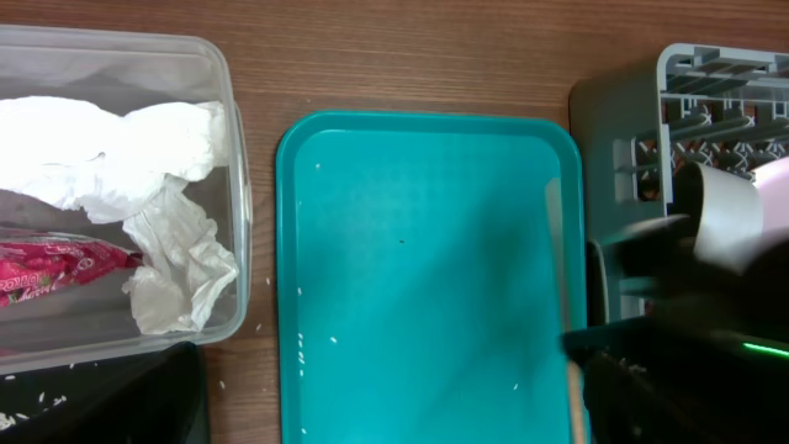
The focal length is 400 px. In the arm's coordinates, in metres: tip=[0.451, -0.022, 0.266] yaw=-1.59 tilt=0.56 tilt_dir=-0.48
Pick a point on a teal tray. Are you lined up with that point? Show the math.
Teal tray: pixel (423, 316)
Spot straight below the gripper: (312, 273)
Gap right in the image ≈ 0.104 m
Gap up in the image ≈ -0.042 m
Image right, in the arm's axes = (cos(yaw), sin(yaw)) = (cos(-1.59), sin(-1.59)) = (-0.019, -1.000)
Image up, in the arm's axes = (-sin(yaw), cos(yaw)) = (1.000, -0.019)
Move = gap right × image right + gap up × image up = 0.104 × (-0.019, -1.000) + (-0.042) × (1.000, -0.019) = (-0.044, -0.103) m
Goal = tip + move = (0.451, -0.022) + (-0.044, -0.103) = (0.407, -0.125) m
Distance to move = √((-0.044)² + (-0.103)²) = 0.112 m
Lined up (within 0.02 m)? 0.112 ≥ 0.02, so no
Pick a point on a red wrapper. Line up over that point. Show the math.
Red wrapper: pixel (51, 260)
Spot straight below the gripper: (312, 273)
Gap right in the image ≈ -0.163 m
Gap up in the image ≈ 0.015 m
Image right, in the arm's axes = (cos(yaw), sin(yaw)) = (cos(-1.59), sin(-1.59)) = (-0.019, -1.000)
Image up, in the arm's axes = (-sin(yaw), cos(yaw)) = (1.000, -0.019)
Move = gap right × image right + gap up × image up = -0.163 × (-0.019, -1.000) + 0.015 × (1.000, -0.019) = (0.018, 0.163) m
Goal = tip + move = (0.451, -0.022) + (0.018, 0.163) = (0.469, 0.141) m
Distance to move = √(0.018² + 0.163²) = 0.164 m
Lined up to begin with (within 0.02 m)? 0.164 ≥ 0.02, so no
